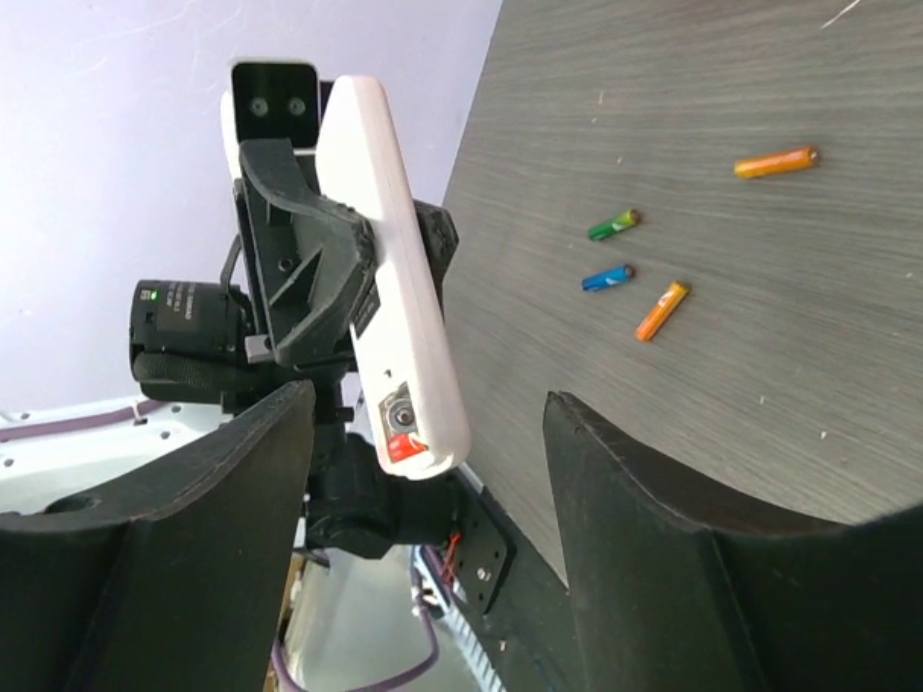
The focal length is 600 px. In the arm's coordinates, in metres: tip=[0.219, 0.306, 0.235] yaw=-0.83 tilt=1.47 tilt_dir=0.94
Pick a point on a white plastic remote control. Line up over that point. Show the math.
White plastic remote control: at (408, 373)
Going straight down, the gripper lands at: (910, 487)
Gap right in the picture ≈ -0.019 m
Gap up in the picture ≈ 0.015 m
Picture right, in the arm's axes = (cos(yaw), sin(yaw)) = (cos(-0.83), sin(-0.83)) = (0.675, -0.738)
Picture up, in the arm's axes = (-sin(yaw), cos(yaw)) = (0.738, 0.675)
Move = gap right × picture right + gap up × picture up = -0.019 × (0.675, -0.738) + 0.015 × (0.738, 0.675) = (-0.002, 0.024) m
New position = tip + move = (0.219, 0.306) + (-0.002, 0.024) = (0.217, 0.330) m
Distance to move = √((-0.002)² + 0.024²) = 0.024 m
Lined up before moving (within 0.02 m)? 0.024 ≥ 0.02, so no
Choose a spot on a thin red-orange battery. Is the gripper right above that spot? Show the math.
Thin red-orange battery: at (803, 158)
Going straight down, the gripper lands at: (910, 487)
Gap right in the picture ≈ 0.012 m (measured in the arm's xy plane; from this camera angle, the point appears left of the landing spot)
Gap up in the picture ≈ 0.158 m
Picture right, in the arm's axes = (cos(yaw), sin(yaw)) = (cos(-0.83), sin(-0.83)) = (0.675, -0.738)
Picture up, in the arm's axes = (-sin(yaw), cos(yaw)) = (0.738, 0.675)
Move = gap right × picture right + gap up × picture up = 0.012 × (0.675, -0.738) + 0.158 × (0.738, 0.675) = (0.125, 0.098) m
New position = tip + move = (0.219, 0.306) + (0.125, 0.098) = (0.344, 0.404) m
Distance to move = √(0.125² + 0.098²) = 0.159 m
Lined up (within 0.02 m)? 0.159 ≥ 0.02, so no
